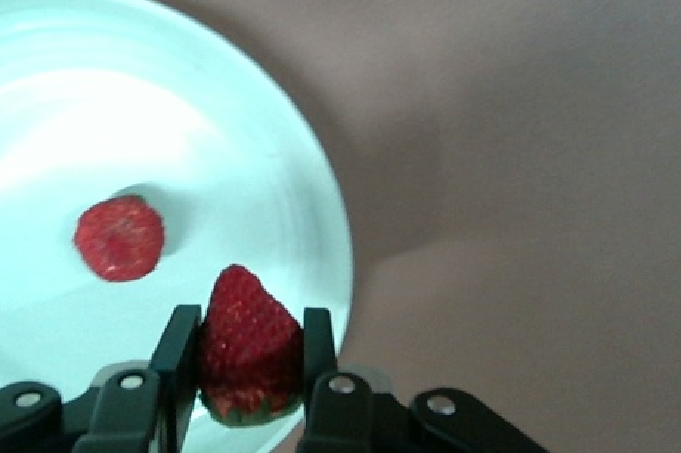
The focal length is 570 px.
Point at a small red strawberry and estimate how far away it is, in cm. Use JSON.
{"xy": [120, 233], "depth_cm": 19.5}
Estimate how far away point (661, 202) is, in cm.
21.9
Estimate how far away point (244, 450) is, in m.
0.218
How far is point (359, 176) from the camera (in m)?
0.217
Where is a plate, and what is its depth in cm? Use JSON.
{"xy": [11, 105], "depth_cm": 20.7}
